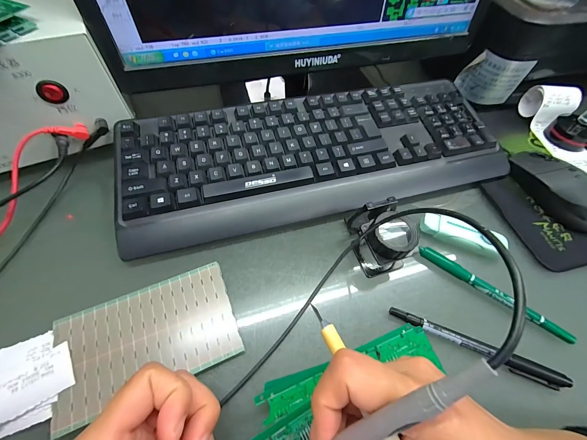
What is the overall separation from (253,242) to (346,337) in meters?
0.122

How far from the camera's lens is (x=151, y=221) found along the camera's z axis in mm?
241

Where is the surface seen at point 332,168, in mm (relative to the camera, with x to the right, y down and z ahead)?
(42, -55, 277)

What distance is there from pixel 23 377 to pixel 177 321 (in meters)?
0.102

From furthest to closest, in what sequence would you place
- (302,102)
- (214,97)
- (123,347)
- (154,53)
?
(214,97), (302,102), (154,53), (123,347)

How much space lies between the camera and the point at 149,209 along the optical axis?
24.3 cm

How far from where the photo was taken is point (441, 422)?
0.113m

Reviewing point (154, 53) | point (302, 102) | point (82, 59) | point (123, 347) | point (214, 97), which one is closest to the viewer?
point (123, 347)

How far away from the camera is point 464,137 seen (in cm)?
31.6

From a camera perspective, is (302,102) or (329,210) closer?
(329,210)

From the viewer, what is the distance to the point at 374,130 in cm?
30.5

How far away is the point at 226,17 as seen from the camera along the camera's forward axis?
51.9 centimetres

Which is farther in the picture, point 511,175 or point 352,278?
point 511,175

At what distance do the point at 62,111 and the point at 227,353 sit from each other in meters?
0.284

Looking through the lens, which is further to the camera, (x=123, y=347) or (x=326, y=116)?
(x=326, y=116)

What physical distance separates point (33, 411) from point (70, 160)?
0.231 metres

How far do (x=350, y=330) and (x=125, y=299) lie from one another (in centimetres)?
19.2

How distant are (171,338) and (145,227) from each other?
0.102 m

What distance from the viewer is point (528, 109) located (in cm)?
39.0

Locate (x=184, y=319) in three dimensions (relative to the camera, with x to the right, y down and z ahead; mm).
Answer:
(-89, 82, 213)

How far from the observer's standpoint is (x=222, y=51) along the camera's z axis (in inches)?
10.95

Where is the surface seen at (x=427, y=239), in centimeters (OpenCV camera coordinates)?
(14.3, 2.1, 27.8)

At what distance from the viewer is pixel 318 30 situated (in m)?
0.291
